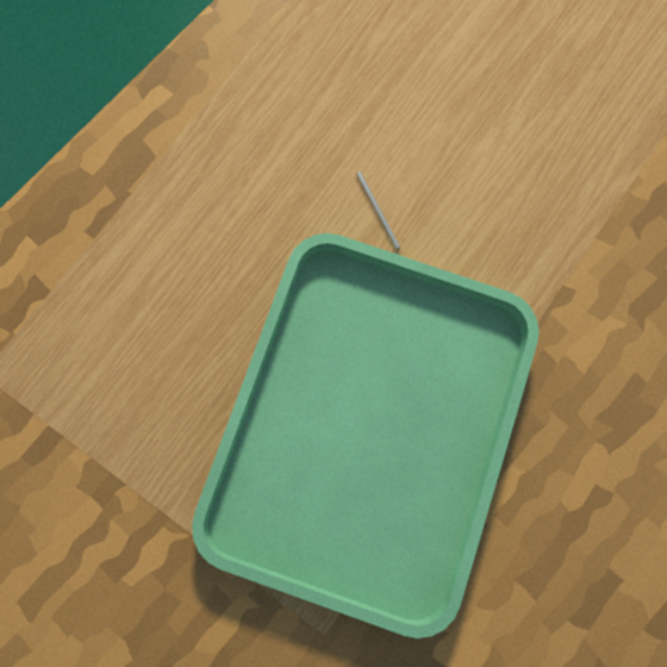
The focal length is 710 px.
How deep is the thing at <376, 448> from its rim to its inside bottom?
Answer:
roughly 1.5 cm
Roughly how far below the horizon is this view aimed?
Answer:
roughly 79 deg
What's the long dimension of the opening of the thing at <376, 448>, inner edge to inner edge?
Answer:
roughly 20.4 cm
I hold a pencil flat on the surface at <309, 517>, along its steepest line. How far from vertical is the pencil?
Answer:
roughly 90 deg
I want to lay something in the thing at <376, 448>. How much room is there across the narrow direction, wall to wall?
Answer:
roughly 15.2 cm
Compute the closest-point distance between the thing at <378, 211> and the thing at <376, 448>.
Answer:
roughly 0.9 cm
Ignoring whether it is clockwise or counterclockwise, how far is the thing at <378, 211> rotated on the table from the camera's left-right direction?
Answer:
roughly 64 deg
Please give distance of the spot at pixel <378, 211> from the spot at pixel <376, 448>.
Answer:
roughly 15.8 cm
